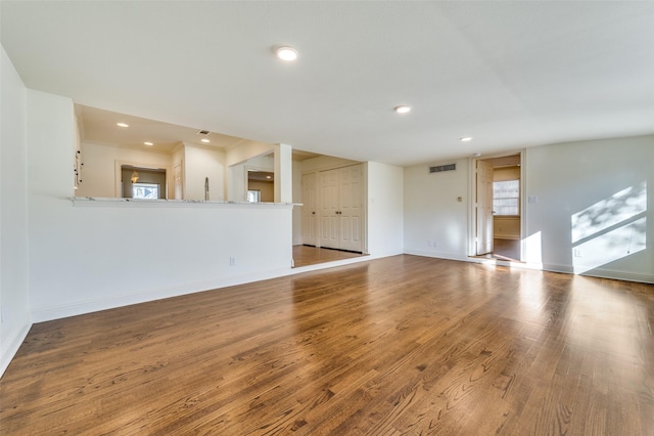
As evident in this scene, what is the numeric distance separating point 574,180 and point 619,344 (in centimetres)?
330

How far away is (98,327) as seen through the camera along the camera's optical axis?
2.41 m

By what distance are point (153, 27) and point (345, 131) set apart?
2.51m

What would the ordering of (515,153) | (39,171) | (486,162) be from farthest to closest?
1. (486,162)
2. (515,153)
3. (39,171)

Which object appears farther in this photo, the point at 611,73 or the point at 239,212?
the point at 239,212

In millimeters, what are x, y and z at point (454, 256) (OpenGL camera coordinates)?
(2798, -843, -5828)

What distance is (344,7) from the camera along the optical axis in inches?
57.4

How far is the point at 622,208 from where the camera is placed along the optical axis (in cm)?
401

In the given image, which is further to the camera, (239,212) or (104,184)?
(104,184)

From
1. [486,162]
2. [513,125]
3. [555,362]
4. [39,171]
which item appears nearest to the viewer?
[555,362]

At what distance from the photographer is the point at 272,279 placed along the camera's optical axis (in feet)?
13.6

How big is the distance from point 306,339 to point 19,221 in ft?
8.62

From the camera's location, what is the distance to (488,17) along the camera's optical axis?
5.04ft

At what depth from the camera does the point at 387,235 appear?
20.9 feet

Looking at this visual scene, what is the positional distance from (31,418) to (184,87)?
2451mm

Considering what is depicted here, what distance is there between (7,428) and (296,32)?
2.56 meters

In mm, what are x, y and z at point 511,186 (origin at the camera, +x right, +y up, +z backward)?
(6171, 1043, -8867)

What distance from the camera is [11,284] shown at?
203 cm

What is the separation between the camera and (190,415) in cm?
135

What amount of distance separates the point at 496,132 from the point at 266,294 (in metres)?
3.90

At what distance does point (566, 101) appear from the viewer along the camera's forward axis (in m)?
2.72

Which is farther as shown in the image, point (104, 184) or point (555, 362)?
point (104, 184)

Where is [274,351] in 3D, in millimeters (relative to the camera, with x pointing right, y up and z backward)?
(-392, -994, -1975)
